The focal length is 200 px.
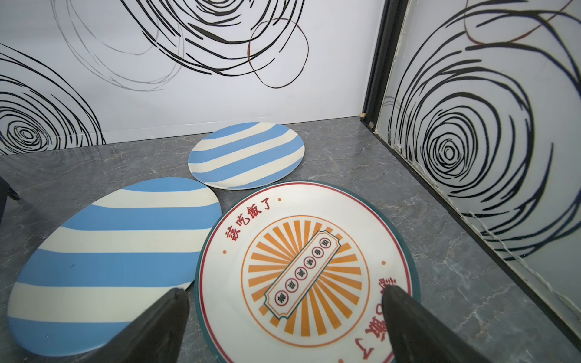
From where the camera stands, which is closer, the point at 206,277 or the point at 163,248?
the point at 206,277

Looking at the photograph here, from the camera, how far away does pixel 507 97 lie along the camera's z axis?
23.2cm

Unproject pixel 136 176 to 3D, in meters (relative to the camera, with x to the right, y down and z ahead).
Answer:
(-0.248, -0.008, 0.340)

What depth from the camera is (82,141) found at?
0.46m

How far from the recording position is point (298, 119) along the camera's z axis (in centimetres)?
49.6

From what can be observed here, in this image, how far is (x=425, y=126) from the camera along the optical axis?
353 millimetres

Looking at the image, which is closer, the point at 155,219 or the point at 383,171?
the point at 155,219

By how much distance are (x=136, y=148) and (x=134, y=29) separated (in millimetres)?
201

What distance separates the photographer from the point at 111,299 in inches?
7.52

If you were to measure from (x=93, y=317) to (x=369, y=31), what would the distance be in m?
0.57

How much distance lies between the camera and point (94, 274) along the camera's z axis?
210 millimetres

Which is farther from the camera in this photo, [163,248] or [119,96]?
[119,96]

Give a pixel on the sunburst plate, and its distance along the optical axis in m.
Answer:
(301,267), 0.209 m

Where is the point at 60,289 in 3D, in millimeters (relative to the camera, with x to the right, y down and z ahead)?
(-220, 99, 199)

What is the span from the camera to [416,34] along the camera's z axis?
0.35 m

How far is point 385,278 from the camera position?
0.629ft

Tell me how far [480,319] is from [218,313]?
222 mm

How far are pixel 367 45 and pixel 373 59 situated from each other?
0.03 meters
